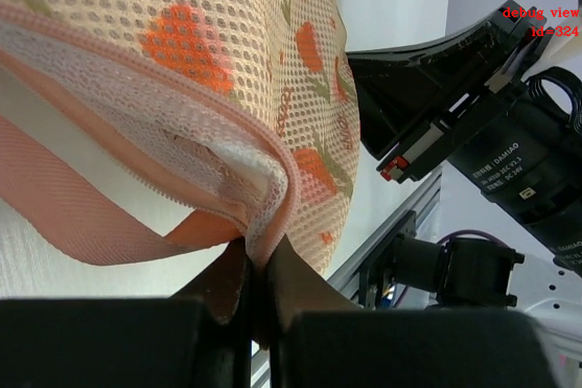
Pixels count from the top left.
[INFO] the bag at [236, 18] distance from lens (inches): 4.1
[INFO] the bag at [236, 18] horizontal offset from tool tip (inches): 0.2 left
